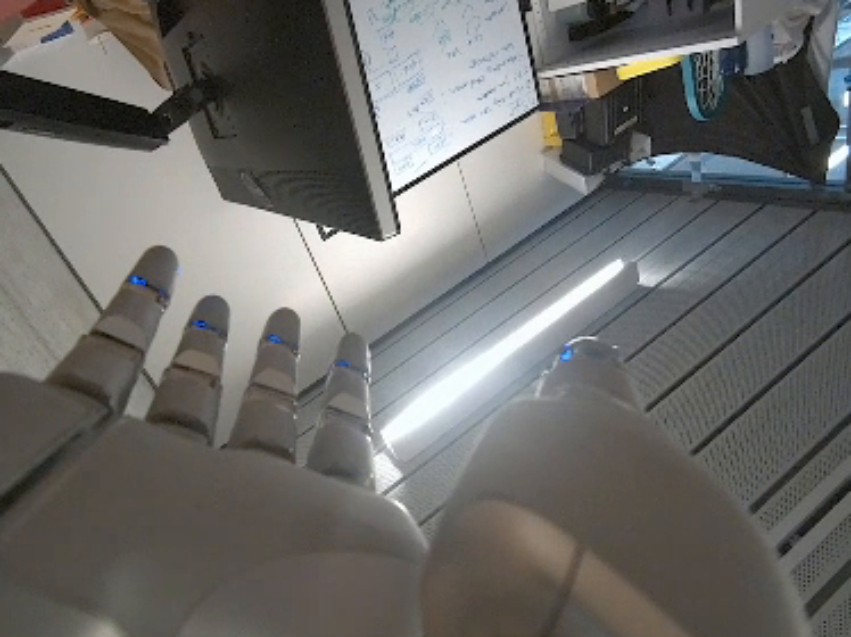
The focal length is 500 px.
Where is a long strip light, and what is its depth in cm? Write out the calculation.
Pixel: (447, 392)
Endpoints: (386, 437), (620, 260)
Size in pixels = sqrt((620 - 386)^2 + (437 - 260)^2) = 293 px
Actual size ≈ 115.4 cm
Depth = focal length * actual size / size in pixels = 500 * 115.4 / 293 = 196.9 cm
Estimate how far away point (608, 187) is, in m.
2.806
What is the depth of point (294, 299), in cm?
233.7
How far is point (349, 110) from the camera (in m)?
0.494
